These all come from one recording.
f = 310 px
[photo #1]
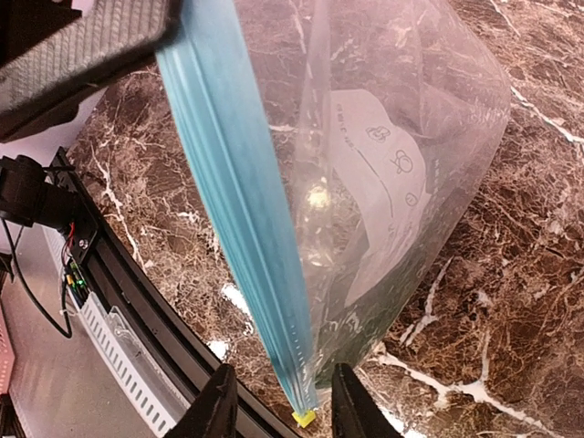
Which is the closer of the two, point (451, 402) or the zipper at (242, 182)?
the zipper at (242, 182)
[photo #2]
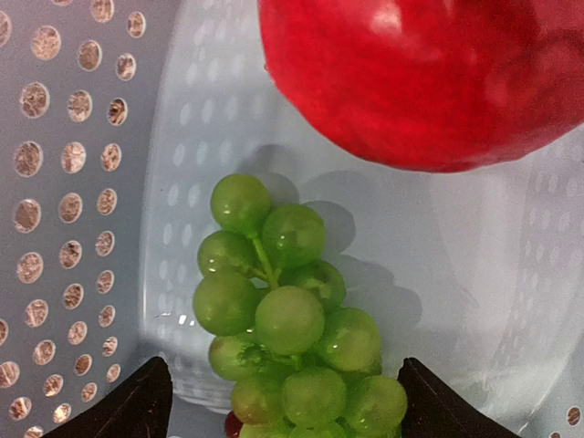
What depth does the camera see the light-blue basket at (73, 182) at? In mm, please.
77mm
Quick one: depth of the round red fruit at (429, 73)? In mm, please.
37mm
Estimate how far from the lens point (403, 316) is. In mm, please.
102mm
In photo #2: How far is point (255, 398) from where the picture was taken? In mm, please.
75mm
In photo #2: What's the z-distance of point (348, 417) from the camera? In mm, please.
70mm
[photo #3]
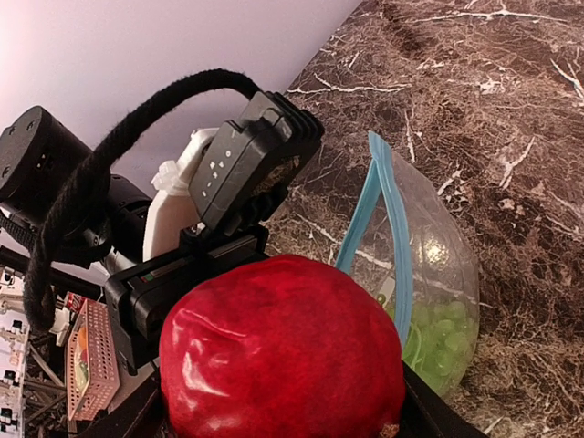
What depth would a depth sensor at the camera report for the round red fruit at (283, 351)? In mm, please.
62mm
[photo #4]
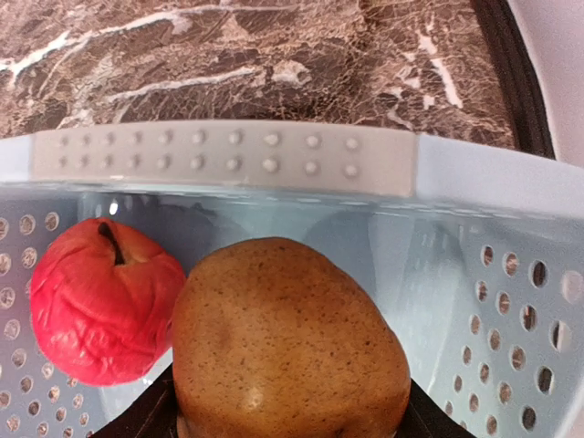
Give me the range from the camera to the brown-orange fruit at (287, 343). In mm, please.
63mm
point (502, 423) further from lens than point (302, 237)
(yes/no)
no
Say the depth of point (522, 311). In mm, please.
81mm
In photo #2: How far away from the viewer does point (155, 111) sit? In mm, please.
102mm
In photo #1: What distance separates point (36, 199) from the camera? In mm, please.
331mm
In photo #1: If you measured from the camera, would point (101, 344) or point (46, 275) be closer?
point (101, 344)
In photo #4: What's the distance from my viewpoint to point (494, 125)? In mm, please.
122mm
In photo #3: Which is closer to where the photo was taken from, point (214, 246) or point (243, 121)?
point (243, 121)
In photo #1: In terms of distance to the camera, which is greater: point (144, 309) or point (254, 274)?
point (144, 309)
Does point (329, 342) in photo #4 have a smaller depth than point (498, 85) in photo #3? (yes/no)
yes
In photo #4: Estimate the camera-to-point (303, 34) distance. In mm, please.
126mm
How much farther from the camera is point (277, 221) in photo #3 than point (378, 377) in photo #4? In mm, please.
394mm
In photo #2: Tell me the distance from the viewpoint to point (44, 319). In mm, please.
72mm
